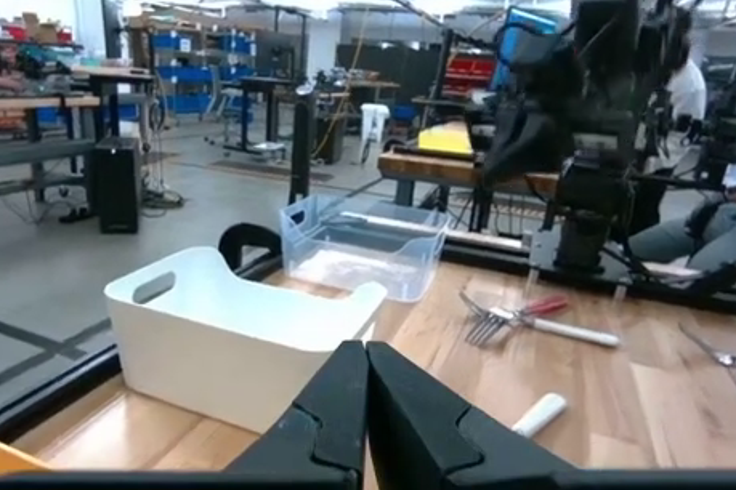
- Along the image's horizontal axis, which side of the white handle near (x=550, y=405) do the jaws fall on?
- left
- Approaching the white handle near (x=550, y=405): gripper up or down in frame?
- down
